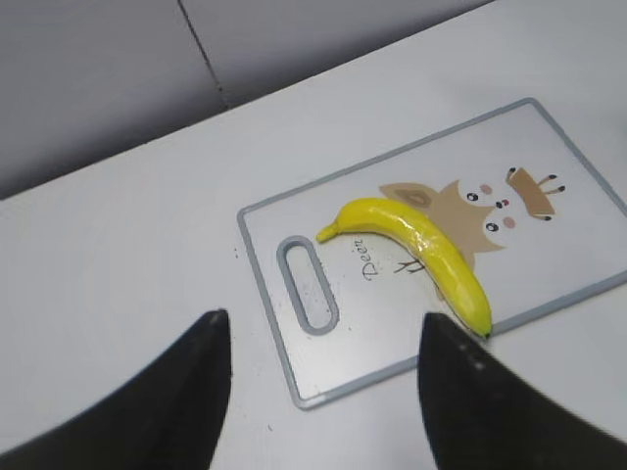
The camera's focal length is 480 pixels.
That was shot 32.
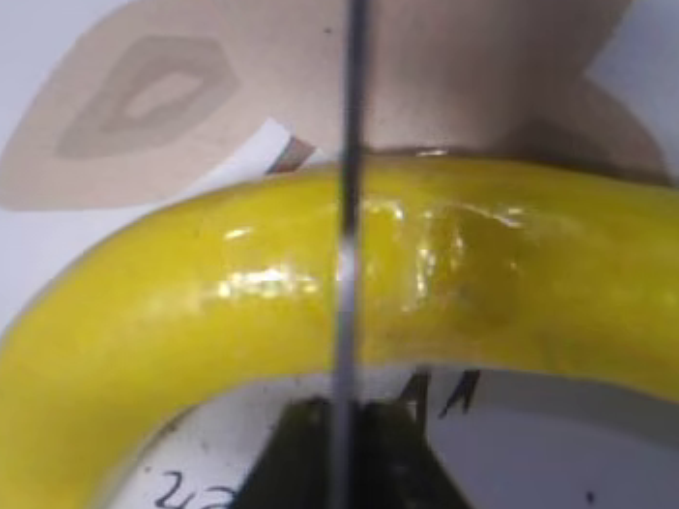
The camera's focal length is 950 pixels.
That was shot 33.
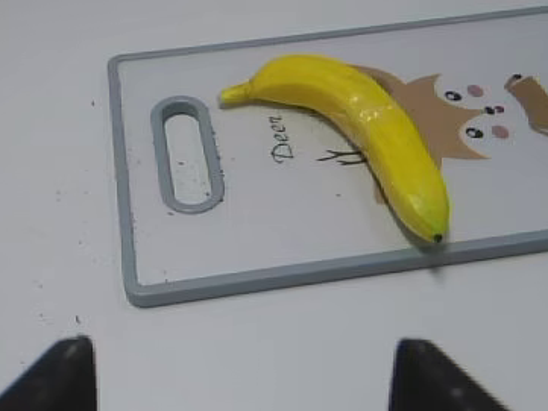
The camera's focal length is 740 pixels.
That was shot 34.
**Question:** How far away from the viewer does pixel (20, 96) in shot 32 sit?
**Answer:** 53.3 centimeters

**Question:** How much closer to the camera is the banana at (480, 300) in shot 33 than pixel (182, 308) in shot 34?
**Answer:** 26.6 centimeters

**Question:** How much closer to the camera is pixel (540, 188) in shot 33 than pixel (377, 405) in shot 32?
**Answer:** 27.2 centimeters

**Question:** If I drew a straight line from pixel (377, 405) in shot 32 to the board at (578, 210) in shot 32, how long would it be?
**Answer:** 27.2 centimeters

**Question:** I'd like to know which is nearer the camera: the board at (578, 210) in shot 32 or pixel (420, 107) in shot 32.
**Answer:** the board at (578, 210) in shot 32

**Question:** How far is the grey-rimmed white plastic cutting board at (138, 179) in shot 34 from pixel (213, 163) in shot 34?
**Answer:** 5.0 centimeters

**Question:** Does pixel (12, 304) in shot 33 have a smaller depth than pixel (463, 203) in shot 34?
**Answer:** yes

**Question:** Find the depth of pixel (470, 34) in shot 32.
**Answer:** 60.8 centimeters

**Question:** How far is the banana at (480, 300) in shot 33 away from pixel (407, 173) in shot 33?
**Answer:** 2.6 centimeters

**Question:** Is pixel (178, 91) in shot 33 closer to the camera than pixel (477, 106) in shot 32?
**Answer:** yes

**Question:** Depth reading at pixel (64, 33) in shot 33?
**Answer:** 18.9 centimeters

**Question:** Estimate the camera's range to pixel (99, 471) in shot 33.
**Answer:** 17.0 centimeters

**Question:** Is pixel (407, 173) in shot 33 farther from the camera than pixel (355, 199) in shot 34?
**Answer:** no

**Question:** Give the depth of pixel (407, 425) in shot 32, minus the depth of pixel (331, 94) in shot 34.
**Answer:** -7.6 centimeters

